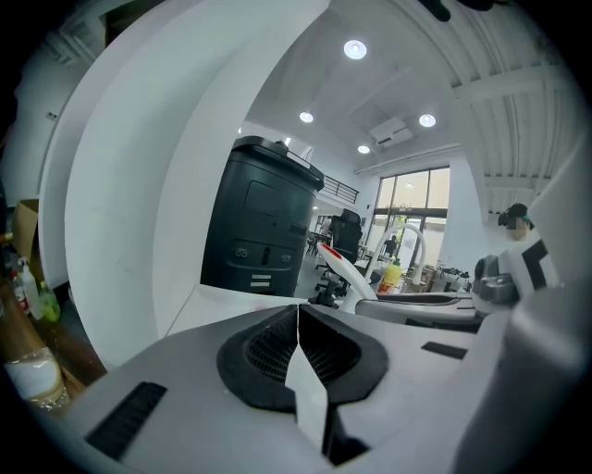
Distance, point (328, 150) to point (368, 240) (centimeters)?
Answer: 455.4 centimeters.
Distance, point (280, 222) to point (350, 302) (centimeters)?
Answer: 44.7 centimeters.
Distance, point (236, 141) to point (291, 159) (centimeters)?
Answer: 25.4 centimeters.
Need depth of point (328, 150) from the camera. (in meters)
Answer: 5.595 meters.
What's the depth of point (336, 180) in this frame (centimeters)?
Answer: 612.3 centimeters.
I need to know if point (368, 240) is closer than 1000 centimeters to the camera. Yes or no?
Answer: Yes.
